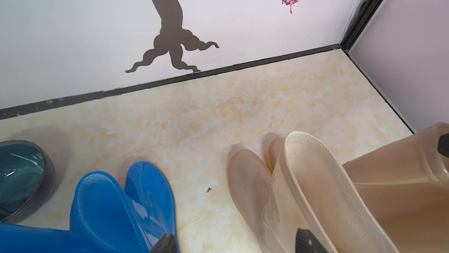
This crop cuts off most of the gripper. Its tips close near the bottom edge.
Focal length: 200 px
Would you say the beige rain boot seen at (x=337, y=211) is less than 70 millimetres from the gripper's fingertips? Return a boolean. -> false
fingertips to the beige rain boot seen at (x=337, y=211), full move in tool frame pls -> 100 millimetres right, 66 millimetres down and 79 millimetres forward
